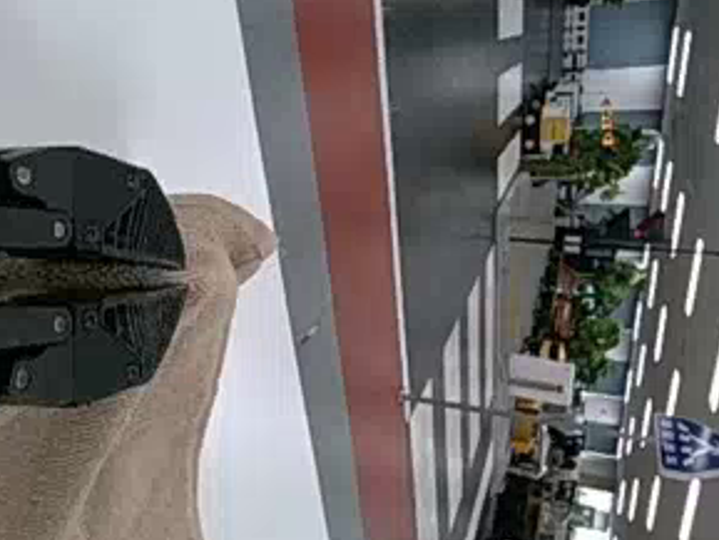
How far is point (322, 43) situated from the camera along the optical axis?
2292mm

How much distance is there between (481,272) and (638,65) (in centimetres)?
960.7

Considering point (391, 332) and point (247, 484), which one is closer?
point (247, 484)

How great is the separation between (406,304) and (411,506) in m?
1.714

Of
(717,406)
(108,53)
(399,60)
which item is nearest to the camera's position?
(108,53)

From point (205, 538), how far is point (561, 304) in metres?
12.421

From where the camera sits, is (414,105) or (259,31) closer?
(259,31)

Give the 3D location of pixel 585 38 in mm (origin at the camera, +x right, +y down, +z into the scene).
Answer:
(5413, -5536, 12805)

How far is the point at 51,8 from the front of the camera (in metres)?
0.303

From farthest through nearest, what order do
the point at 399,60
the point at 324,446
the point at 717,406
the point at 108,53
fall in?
1. the point at 717,406
2. the point at 399,60
3. the point at 324,446
4. the point at 108,53

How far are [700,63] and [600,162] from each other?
292.9 centimetres

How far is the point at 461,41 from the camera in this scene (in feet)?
14.629

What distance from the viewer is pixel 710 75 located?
8.233 m

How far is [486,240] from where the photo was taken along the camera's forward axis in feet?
20.076

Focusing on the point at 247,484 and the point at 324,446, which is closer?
the point at 247,484

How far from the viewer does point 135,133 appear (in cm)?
36.1

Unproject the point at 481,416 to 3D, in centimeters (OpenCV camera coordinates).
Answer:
(147.6, 178.1, 648.3)

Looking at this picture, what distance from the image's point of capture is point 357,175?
2743 mm

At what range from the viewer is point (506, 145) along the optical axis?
6.847m

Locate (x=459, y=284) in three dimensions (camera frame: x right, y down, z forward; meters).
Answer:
(0.919, 0.139, 4.975)

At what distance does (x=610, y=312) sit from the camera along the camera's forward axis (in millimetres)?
12293

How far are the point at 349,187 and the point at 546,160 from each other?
645.4cm

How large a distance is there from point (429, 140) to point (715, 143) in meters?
5.981
